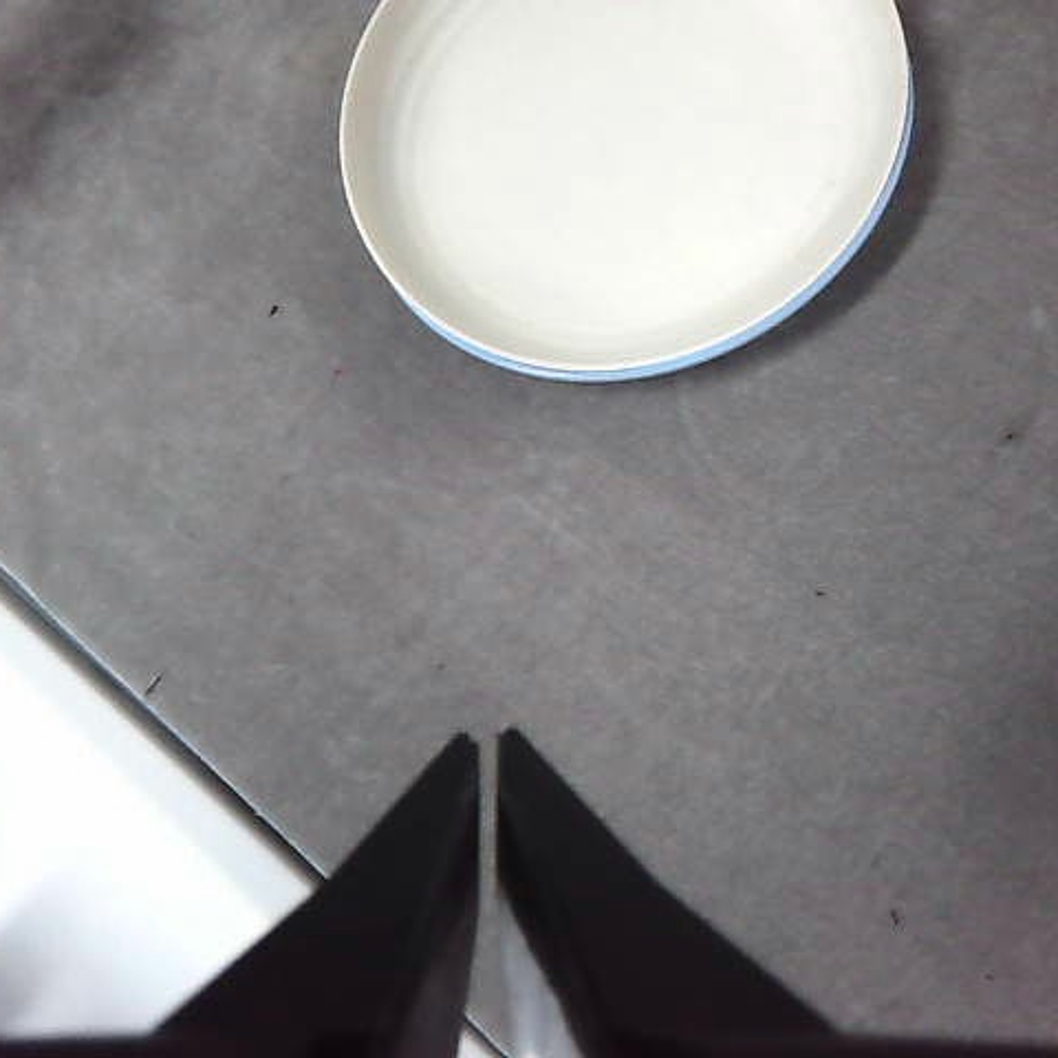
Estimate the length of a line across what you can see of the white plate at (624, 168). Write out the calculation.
True size ≈ 19.6 cm
Edge pixels: (344, 191), (893, 191)
Size in the image = 893 − 344 = 549 px
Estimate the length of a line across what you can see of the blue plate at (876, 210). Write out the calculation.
True size ≈ 19.6 cm
Edge pixels: (344, 191), (893, 191)
Size in the image = 893 − 344 = 549 px
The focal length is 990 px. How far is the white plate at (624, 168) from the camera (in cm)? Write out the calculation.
Depth = focal length × true size ÷ size in the image = 990 × 19.6 ÷ 549 = 35.3 cm
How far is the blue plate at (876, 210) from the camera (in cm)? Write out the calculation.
Depth = focal length × true size ÷ size in the image = 990 × 19.6 ÷ 549 = 35.3 cm
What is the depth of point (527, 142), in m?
0.39
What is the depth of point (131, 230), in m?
0.44
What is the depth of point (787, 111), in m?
0.36
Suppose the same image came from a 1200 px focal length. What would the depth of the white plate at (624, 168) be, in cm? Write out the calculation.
Depth = focal length × true size ÷ size in the image = 1200 × 19.6 ÷ 549 = 42.8 cm
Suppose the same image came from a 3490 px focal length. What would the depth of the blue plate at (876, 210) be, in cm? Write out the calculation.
Depth = focal length × true size ÷ size in the image = 3490 × 19.6 ÷ 549 = 124.6 cm
